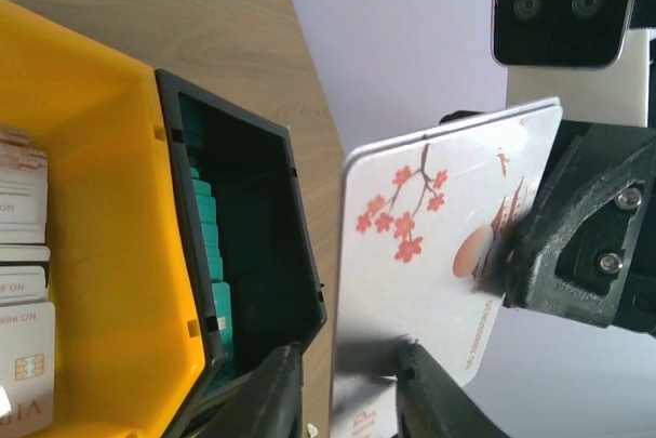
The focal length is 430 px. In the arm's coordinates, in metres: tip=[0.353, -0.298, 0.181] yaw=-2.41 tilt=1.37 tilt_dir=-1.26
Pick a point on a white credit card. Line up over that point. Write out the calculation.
White credit card: at (432, 236)
Spot straight below the gripper: (347, 370)
Offset right in the picture ≈ -0.024 m (measured in the arm's xy plane; from this camera angle, the point appears right of the landing spot)
Offset up in the picture ≈ 0.012 m
Picture right, in the arm's axes = (cos(yaw), sin(yaw)) = (cos(-2.41), sin(-2.41)) = (-0.744, -0.668)
Picture up, in the arm's axes = (-sin(yaw), cos(yaw)) = (0.668, -0.744)
Move = offset right × picture right + offset up × picture up = -0.024 × (-0.744, -0.668) + 0.012 × (0.668, -0.744) = (0.026, 0.007) m
New position = tip + move = (0.353, -0.298) + (0.026, 0.007) = (0.379, -0.291) m
Length of the move = √(0.026² + 0.007²) = 0.027 m
Already lined up (within 0.02 m)? 0.027 ≥ 0.02, so no
